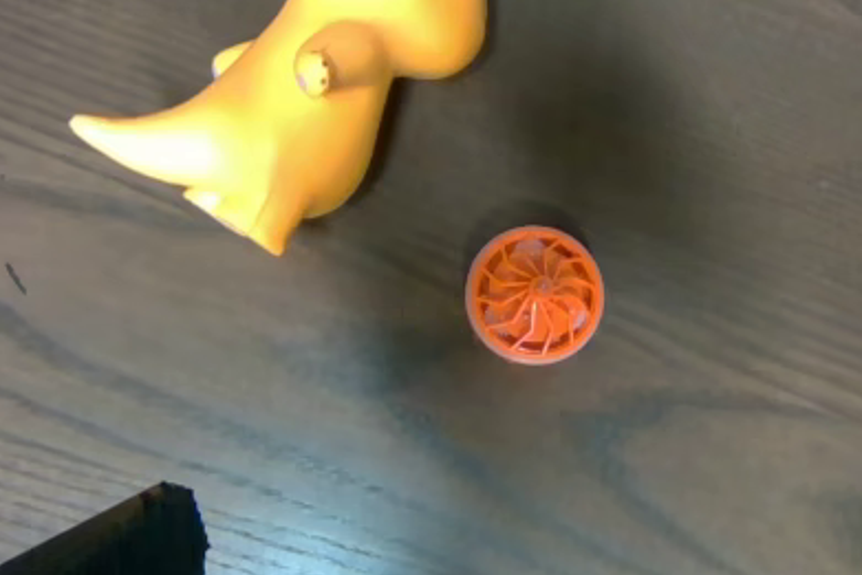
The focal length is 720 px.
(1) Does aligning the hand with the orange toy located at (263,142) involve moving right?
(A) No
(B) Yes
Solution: A
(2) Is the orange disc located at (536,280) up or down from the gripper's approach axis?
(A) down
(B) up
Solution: A
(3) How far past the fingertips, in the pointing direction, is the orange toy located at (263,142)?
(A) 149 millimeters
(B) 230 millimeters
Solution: A
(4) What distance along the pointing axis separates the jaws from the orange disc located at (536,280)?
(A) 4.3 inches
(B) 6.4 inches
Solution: B
